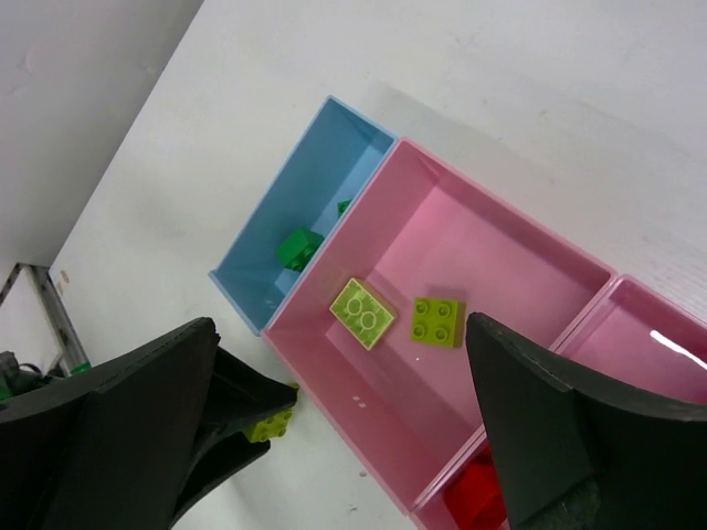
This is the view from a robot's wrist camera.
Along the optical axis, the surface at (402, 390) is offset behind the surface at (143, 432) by 22 cm.
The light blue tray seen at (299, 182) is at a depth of 35 cm.
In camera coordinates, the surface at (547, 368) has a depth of 9 cm.
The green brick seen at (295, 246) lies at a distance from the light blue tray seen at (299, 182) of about 5 cm.
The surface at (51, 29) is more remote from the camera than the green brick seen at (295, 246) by 18 cm.
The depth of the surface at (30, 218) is 65 cm.
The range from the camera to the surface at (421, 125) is 35 cm.
